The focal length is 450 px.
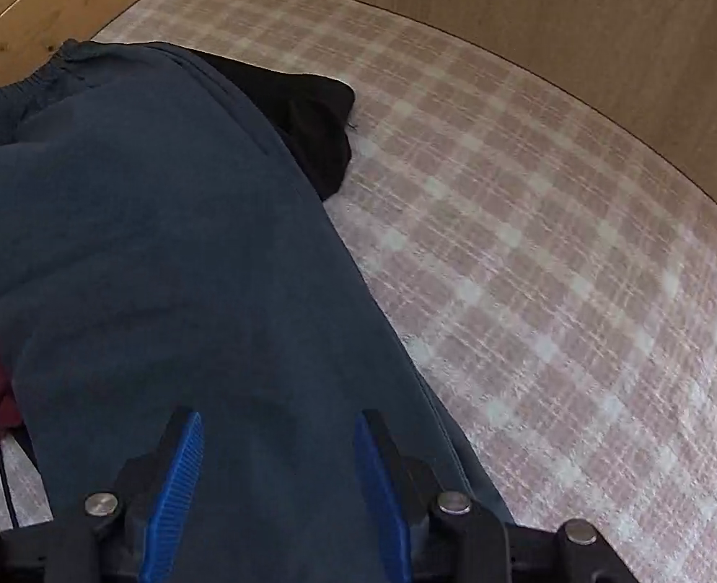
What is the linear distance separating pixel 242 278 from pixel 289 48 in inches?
7.07

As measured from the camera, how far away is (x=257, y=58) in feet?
0.91

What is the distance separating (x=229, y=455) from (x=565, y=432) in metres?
0.15

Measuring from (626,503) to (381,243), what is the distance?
0.18 meters

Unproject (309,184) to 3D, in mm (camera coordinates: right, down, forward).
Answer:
(-24, -55, 224)

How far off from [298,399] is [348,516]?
0.189ft

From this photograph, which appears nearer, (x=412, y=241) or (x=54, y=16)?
(x=412, y=241)

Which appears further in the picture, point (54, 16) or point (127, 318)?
point (54, 16)

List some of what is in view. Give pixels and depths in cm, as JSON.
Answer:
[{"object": "checked bed cover", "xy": [563, 271], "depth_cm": 21.2}]

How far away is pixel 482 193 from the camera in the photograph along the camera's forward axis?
22.8 centimetres

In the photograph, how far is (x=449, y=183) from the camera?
232 millimetres

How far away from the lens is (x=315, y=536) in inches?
6.77

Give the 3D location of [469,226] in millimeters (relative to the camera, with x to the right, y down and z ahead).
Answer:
(58, -33, 223)

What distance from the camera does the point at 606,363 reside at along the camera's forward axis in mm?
195

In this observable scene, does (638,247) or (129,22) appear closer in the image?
(638,247)

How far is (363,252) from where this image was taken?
0.22 meters

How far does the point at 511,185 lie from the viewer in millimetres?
229

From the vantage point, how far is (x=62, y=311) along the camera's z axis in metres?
0.19
